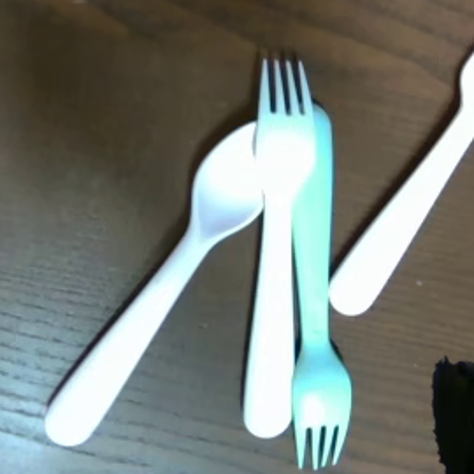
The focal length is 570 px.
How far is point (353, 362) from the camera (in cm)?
25.4
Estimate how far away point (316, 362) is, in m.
0.243
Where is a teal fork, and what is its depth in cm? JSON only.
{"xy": [322, 381], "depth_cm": 24.1}
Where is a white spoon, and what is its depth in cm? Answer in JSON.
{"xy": [229, 188], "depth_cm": 23.8}
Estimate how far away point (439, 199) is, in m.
0.257
